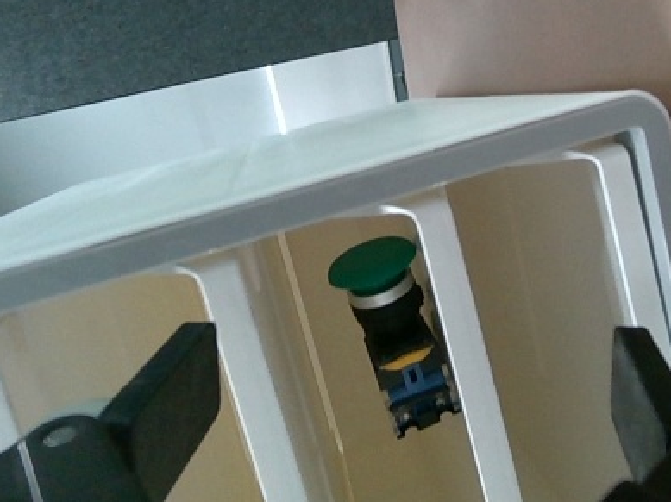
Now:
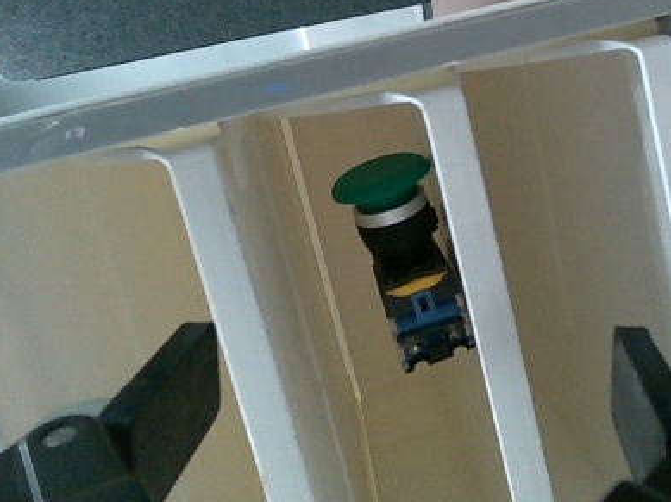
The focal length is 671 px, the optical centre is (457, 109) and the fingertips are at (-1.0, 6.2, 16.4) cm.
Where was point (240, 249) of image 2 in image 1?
[260, 345]
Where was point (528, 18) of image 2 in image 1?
[505, 140]
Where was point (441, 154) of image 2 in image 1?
[431, 258]
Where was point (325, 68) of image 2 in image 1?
[331, 192]
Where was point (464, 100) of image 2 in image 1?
[450, 207]
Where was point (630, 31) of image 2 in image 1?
[590, 144]
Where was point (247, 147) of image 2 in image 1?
[258, 252]
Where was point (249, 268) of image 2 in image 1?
[267, 360]
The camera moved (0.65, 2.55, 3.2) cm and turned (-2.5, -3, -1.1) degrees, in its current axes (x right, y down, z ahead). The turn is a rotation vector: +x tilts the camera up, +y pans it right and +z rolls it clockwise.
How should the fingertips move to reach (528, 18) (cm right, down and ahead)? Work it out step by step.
Match in image 1: (505, 140)
Lens distortion: small
With the camera's turn undone = (505, 140) rotated by (2.5, 3, 1.1) degrees = (540, 112)
Disparity in y = 112 - 18 = 94 px
Pixels from centre = 112 - 109 = 3 px
Depth = (focal length * move down - pixels from centre * move ahead) / disparity = (671 * 2.55 - 3 * 3.2) / 94 = (1711.05 - 9.6) / 94 = 1701.45 / 94 = 18.1 cm
Right of the camera = (x - centre x) * depth / focal length = (528 - 457) * 18.1 / 671 = 1.9 cm
Down from the camera = (y - centre y) * depth / focal length = (18 - 109) * 18.1 / 671 = -2.5 cm
From the fingertips = (right, down, depth) - fingertips = (1.9, -2.5, 18.1) - (-1.0, 6.2, 16.4) = (2.9, -8.7, 1.7) cm
Would the fingertips close on that exact spot? no
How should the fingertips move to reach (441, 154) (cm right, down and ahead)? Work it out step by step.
Match in image 1: (431, 258)
Lens distortion: small
With the camera's turn undone = (431, 258) rotated by (2.5, 3, 1.1) degrees = (464, 227)
Disparity in y = 227 - 154 = 73 px
Pixels from centre = 227 - 109 = 118 px
Depth = (focal length * move down - pixels from centre * move ahead) / disparity = (671 * 2.55 - 118 * 3.2) / 73 = (1711.05 - 377.6) / 73 = 1333.45 / 73 = 18.3 cm
Right of the camera = (x - centre x) * depth / focal length = (441 - 457) * 18.3 / 671 = -0.4 cm
Down from the camera = (y - centre y) * depth / focal length = (154 - 109) * 18.3 / 671 = 1.2 cm
From the fingertips = (right, down, depth) - fingertips = (-0.4, 1.2, 18.3) - (-1.0, 6.2, 16.4) = (0.6, -5.0, 1.9) cm
Would the fingertips close on that exact spot? no
